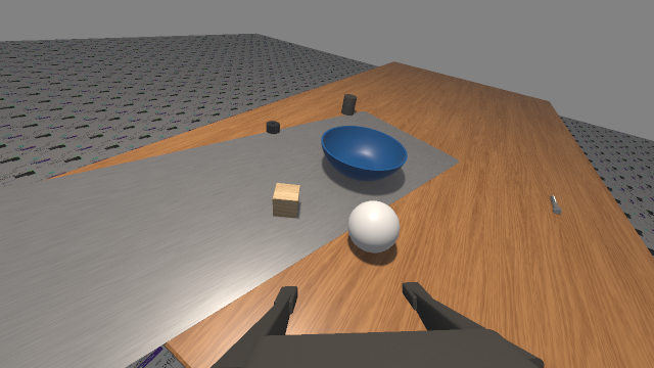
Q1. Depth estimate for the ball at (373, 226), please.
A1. 23.7 cm

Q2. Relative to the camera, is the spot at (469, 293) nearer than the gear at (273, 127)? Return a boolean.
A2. True

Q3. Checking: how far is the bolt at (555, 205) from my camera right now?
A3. 38.5 cm

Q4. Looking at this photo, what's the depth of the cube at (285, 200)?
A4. 27.7 cm

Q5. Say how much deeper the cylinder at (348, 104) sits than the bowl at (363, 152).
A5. 13.7 cm

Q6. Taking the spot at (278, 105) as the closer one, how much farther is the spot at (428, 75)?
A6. 52.9 cm

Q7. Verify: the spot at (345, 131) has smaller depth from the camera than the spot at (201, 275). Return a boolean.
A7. False

